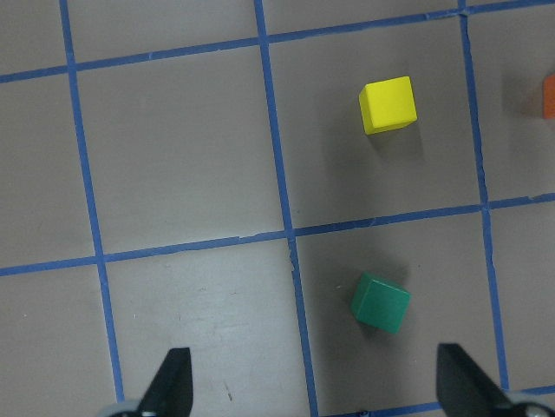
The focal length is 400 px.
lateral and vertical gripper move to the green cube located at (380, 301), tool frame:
right by 10 centimetres and down by 8 centimetres
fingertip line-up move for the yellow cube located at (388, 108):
right by 10 centimetres and up by 14 centimetres
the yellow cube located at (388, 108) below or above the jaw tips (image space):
above
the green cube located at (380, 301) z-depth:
45 centimetres
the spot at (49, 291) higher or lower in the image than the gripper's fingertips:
higher
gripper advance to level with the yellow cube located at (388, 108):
30 centimetres
